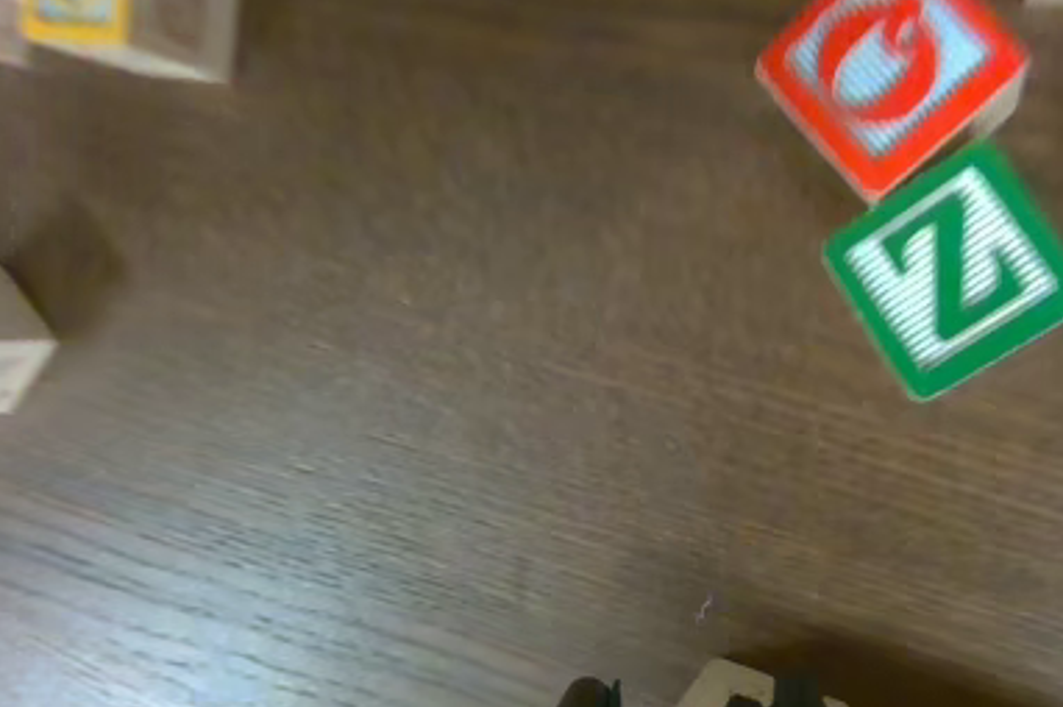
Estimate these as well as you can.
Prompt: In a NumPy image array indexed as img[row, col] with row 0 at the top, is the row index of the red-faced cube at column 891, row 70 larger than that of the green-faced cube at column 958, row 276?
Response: No

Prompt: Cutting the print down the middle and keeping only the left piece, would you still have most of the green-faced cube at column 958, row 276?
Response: No

